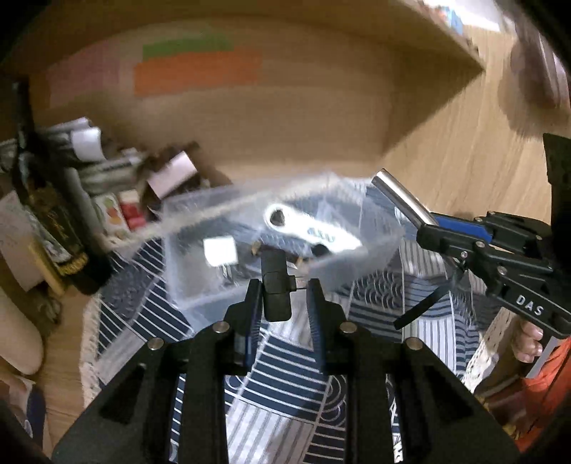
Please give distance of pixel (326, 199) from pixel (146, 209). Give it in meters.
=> Around 0.292 meters, point to point.
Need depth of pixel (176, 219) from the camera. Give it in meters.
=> The camera is 0.283 meters from pixel (176, 219).
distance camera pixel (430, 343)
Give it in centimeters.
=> Its depth is about 19.4 centimeters.
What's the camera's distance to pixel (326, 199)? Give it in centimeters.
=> Estimated at 36.9 centimeters.
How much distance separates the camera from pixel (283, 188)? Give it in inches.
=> Around 13.2 inches.
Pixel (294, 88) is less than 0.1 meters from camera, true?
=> no
